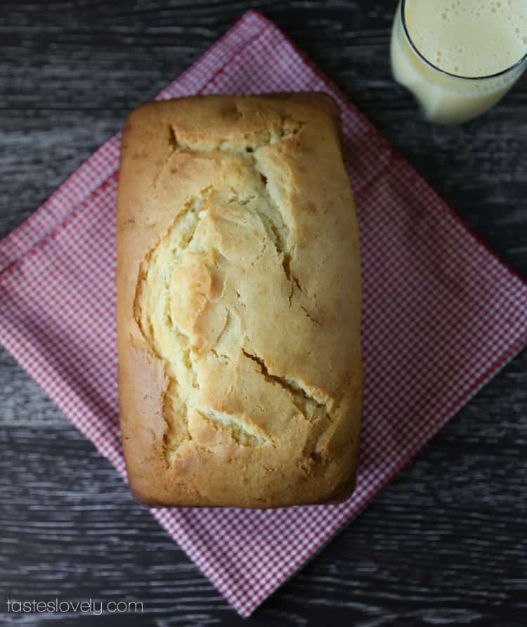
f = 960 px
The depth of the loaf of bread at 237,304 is 495 millimeters.
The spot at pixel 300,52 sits 601 millimeters from the camera.
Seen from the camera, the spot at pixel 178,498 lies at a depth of 519 millimeters.
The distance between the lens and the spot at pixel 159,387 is 504 millimeters.
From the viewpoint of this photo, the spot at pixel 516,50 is 534 millimeters away.
